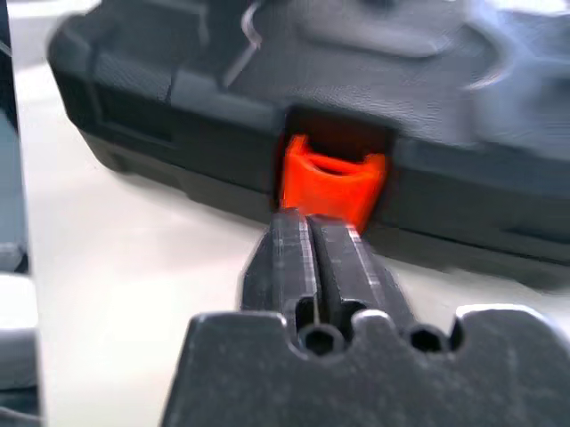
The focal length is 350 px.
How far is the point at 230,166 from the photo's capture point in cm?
13.4

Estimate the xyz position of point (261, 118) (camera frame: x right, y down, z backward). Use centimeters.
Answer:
(-0.6, -3.0, -11.4)

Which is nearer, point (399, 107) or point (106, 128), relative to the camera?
point (399, 107)

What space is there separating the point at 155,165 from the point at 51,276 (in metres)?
0.06

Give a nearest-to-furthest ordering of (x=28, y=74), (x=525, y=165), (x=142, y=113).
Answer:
(x=525, y=165) → (x=142, y=113) → (x=28, y=74)

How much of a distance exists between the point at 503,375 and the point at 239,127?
97 millimetres

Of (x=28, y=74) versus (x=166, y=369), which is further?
(x=28, y=74)

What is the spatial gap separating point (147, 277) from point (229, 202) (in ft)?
0.15

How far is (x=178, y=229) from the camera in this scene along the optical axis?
15.4cm

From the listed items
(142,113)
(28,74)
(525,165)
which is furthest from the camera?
(28,74)

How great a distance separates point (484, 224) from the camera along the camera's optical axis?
0.383 ft

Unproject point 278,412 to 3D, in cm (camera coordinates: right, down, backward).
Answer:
(0.0, 2.5, -4.3)

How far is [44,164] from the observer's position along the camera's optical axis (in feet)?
0.57

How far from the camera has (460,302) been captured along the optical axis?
0.14 m

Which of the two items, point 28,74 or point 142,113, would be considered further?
point 28,74

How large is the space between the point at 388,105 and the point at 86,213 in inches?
5.32

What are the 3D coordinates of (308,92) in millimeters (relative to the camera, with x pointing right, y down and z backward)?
(9, -40, -117)

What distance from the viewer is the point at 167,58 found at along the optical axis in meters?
0.13

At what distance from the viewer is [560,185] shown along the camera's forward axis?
10.2cm

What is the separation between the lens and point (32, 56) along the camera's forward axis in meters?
0.23

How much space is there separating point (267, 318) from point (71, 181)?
0.15m

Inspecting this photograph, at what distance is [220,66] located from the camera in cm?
12.7

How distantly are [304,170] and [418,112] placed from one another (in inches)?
1.62
